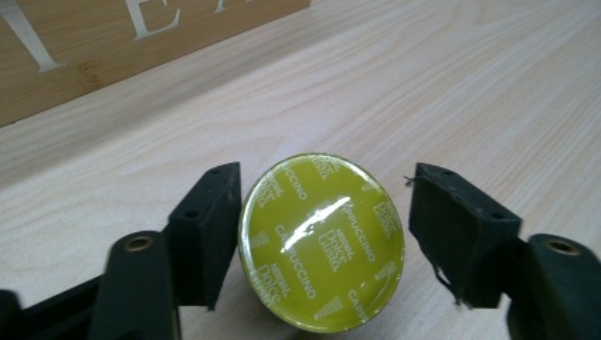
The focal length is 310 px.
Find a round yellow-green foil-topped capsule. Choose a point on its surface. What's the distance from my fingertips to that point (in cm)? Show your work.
Where the fingertips would meet: at (326, 190), depth ≈ 11.4 cm
Round yellow-green foil-topped capsule: at (322, 245), depth ≈ 7.9 cm
Ahead = object depth − fingertip depth = 7.9 − 11.4 = -3.5 cm
Right of the fingertips ≈ -0.4 cm
Down from the fingertips ≈ 1.2 cm
Distance = √(ahead² + right² + down²) = √((-3.5)² + (-0.4)² + 1.2²) = 3.7 cm
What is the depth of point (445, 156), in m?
0.16
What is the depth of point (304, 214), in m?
0.08
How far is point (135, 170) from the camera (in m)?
0.14
